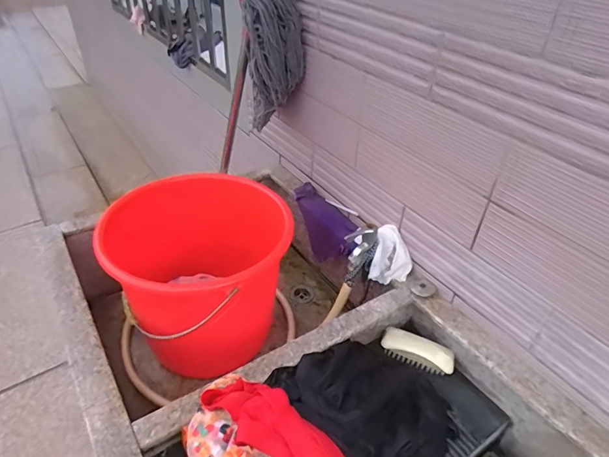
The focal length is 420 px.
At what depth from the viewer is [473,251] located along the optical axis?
672 millimetres

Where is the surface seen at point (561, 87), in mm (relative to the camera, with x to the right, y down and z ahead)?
(298, -163, 484)

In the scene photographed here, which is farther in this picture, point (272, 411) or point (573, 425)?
point (573, 425)

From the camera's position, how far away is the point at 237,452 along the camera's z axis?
0.488 meters

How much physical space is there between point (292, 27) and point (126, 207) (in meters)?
0.461

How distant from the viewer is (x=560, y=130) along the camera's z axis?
1.647 feet

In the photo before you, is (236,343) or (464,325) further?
(236,343)

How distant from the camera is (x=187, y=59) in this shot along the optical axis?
132.7cm

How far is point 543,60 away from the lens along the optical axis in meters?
0.492

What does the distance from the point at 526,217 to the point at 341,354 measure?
0.342 m

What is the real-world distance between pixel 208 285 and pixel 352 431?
290 millimetres

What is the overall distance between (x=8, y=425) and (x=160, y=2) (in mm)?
1421

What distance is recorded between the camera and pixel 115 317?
3.137 ft

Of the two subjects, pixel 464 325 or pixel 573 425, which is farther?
pixel 464 325

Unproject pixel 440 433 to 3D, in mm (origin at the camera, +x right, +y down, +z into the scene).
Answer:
(210, 316, 646)

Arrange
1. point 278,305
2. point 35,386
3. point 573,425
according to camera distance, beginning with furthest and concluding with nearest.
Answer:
point 35,386
point 278,305
point 573,425

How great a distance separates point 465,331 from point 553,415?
0.168m

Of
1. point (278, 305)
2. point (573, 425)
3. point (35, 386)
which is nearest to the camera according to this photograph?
point (573, 425)

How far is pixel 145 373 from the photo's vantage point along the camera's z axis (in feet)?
2.756

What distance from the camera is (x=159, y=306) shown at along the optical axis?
0.662 meters

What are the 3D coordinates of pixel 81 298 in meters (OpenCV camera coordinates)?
(-0.382, 0.120, 0.715)

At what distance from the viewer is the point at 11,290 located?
5.262 feet

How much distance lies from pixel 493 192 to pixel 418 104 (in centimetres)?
18.2
